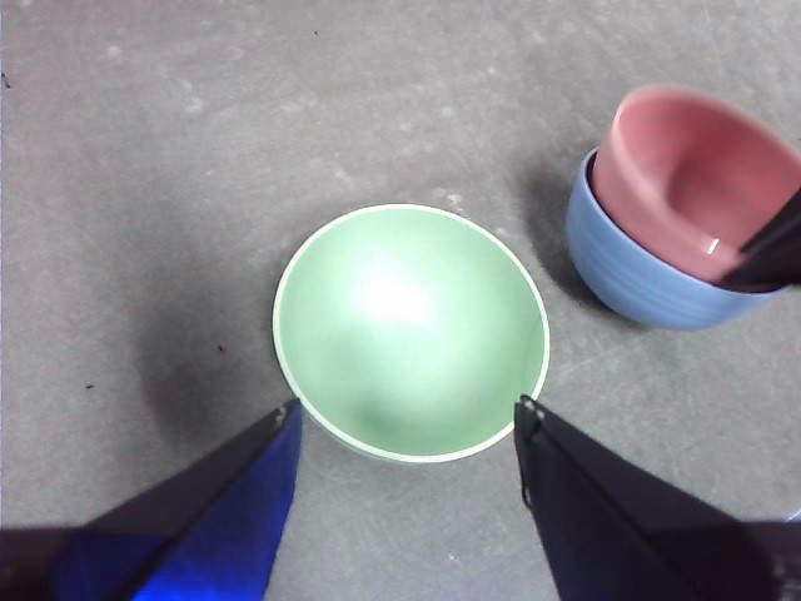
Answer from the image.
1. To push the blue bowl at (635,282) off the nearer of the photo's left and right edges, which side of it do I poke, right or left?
left
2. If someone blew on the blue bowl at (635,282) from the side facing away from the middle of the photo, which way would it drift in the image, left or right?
left
